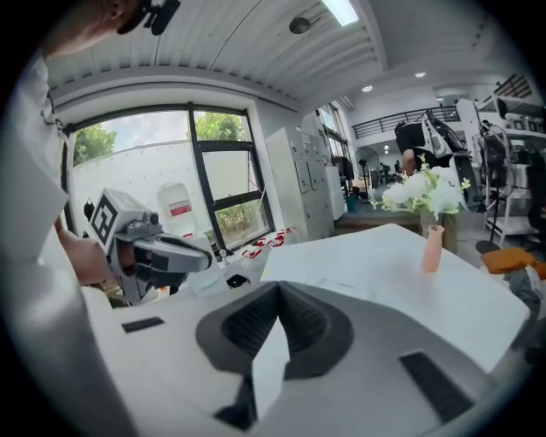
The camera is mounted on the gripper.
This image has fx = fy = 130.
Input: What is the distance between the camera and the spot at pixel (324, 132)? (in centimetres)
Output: 327.9 centimetres
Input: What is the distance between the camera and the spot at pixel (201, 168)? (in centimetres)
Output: 143.7 centimetres
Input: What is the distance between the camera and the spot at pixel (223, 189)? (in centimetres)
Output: 176.4 centimetres
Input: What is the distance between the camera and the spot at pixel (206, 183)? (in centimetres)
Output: 148.8 centimetres
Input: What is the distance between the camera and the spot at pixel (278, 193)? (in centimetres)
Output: 194.4 centimetres
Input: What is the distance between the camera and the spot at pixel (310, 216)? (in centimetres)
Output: 181.2 centimetres
